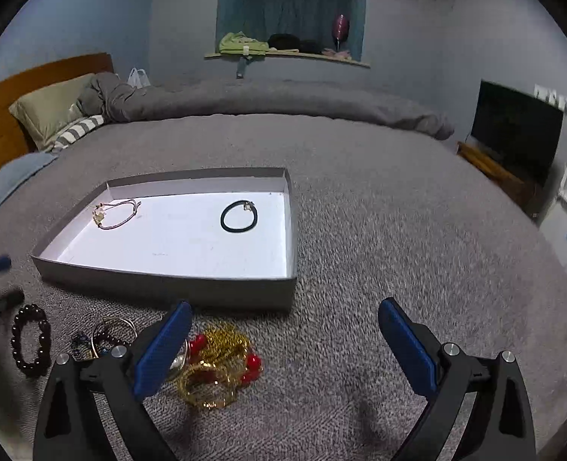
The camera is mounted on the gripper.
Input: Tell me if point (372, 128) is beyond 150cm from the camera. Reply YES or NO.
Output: NO
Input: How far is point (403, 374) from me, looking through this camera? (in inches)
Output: Approx. 5.1in
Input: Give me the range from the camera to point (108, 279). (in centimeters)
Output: Approx. 14.0cm
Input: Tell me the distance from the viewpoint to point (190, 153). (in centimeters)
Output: Approx. 44.6cm
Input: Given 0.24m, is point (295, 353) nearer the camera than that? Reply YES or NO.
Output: YES
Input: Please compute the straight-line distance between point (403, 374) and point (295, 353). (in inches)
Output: Approx. 3.3in
